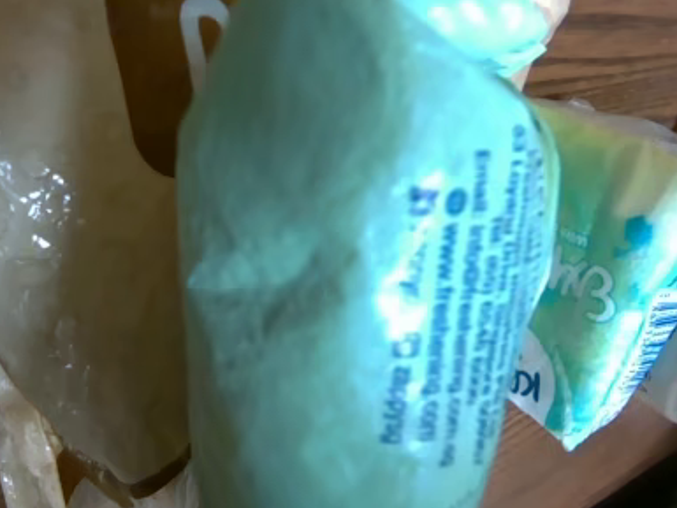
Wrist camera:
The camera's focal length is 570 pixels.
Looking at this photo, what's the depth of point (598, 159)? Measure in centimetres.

12.3 centimetres

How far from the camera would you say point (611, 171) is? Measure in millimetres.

121 millimetres

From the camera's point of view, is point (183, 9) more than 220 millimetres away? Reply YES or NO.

NO

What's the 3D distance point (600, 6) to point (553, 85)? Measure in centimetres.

2.2 centimetres

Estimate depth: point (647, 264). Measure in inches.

4.7 inches

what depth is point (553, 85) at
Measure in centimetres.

15.3 centimetres

